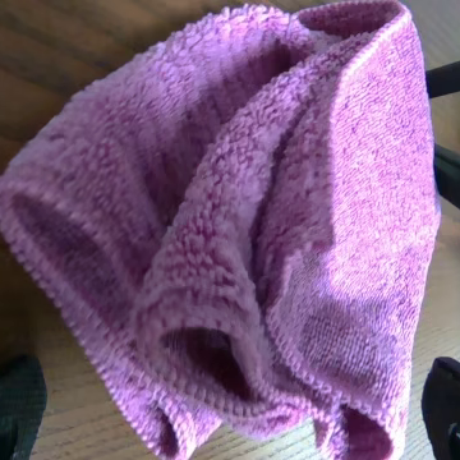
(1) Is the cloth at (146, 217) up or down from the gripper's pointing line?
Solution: Up.
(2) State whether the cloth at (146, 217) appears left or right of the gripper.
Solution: Left.
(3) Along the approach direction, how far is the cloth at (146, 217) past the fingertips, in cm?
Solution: Around 2.0cm.
